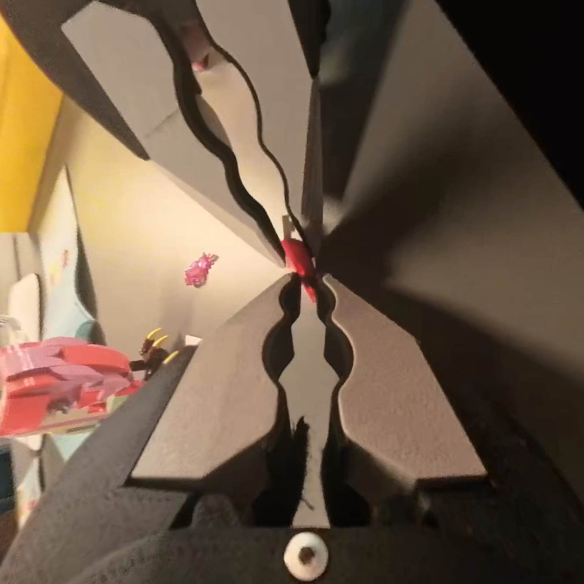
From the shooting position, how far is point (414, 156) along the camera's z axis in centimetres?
13.0

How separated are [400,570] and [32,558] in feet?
0.178

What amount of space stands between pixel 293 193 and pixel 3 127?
43.4 centimetres

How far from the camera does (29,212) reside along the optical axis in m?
0.505

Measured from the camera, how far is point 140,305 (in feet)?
0.908

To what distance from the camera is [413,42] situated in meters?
0.133

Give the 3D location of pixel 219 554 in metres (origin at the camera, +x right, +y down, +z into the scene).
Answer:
(-0.010, 0.037, 0.049)

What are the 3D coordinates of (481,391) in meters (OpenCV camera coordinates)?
(0.061, 0.032, 0.109)

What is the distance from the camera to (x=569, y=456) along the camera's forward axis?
0.092 m

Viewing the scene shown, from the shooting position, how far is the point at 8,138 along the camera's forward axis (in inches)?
16.56

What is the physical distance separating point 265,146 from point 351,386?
3.46 inches

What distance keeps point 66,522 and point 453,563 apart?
60mm

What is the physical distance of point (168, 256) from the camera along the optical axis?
0.249m

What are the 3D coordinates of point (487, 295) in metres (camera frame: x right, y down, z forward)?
(0.062, 0.001, 0.110)

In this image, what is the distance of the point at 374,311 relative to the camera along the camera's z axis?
108 mm

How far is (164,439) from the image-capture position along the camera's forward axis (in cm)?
7.1
